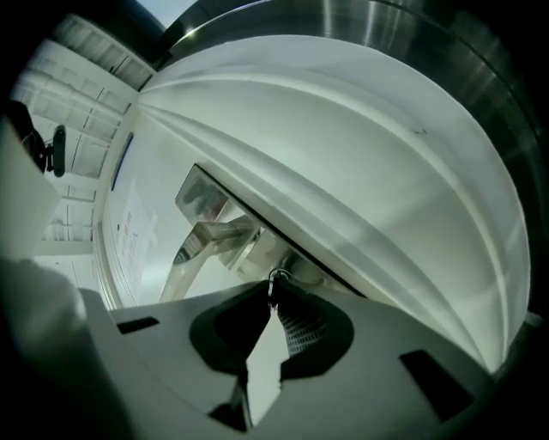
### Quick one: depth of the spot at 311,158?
8 centimetres

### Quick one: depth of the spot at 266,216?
12 centimetres

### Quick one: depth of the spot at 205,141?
13 centimetres

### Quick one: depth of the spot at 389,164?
6 centimetres

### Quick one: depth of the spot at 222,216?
14 centimetres

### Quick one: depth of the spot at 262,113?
9 centimetres

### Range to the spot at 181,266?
8 centimetres

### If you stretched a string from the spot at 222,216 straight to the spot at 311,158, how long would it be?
11 centimetres

